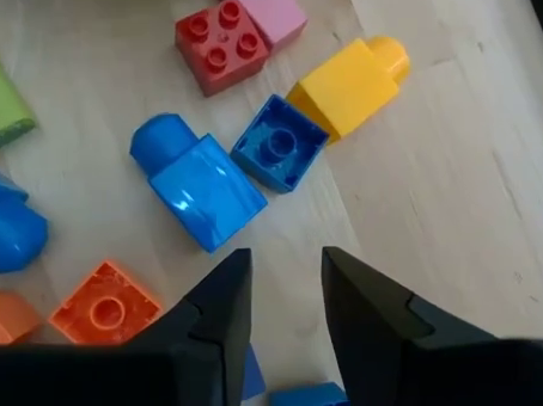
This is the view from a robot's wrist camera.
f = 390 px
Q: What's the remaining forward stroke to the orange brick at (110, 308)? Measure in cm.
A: ~3.1 cm
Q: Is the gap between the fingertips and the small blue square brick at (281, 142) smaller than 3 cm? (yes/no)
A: no
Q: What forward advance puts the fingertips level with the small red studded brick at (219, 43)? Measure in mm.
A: ~89 mm
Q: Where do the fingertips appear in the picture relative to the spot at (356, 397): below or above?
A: above
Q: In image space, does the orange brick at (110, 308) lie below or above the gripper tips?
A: below
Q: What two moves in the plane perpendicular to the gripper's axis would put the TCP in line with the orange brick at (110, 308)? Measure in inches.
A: 2.5 in to the left, 1.5 in down
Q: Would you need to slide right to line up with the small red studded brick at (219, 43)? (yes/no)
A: no
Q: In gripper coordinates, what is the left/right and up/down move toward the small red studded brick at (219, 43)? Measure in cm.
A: 2.3 cm to the left, 5.9 cm up
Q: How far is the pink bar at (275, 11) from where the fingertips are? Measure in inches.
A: ~5.1 in
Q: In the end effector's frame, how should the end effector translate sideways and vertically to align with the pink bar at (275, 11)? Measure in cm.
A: 0.3 cm to the right, 7.4 cm up
